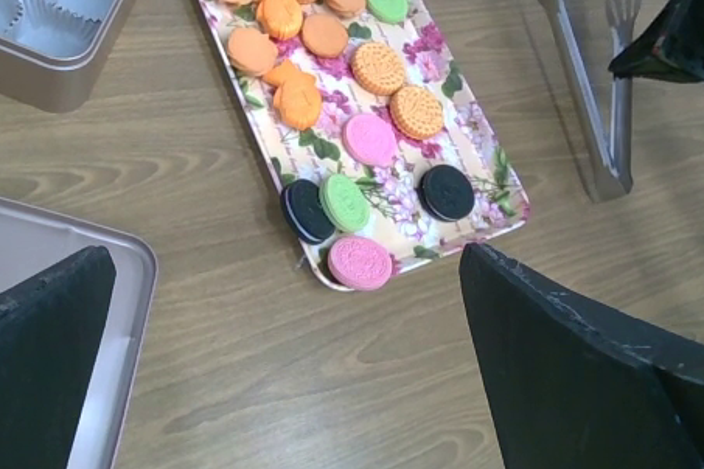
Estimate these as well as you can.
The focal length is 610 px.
Compare the tray located at (311, 152) and the orange cookie located at (376, 66): which one is closer to the gripper's fingertips?
tray

Compared with the pink cookie located at (359, 261), is the tray located at (311, 152) down or up in the picture?
up

Should the gripper move right or left so that it ends up closer to the pink cookie located at (359, 261)?
right

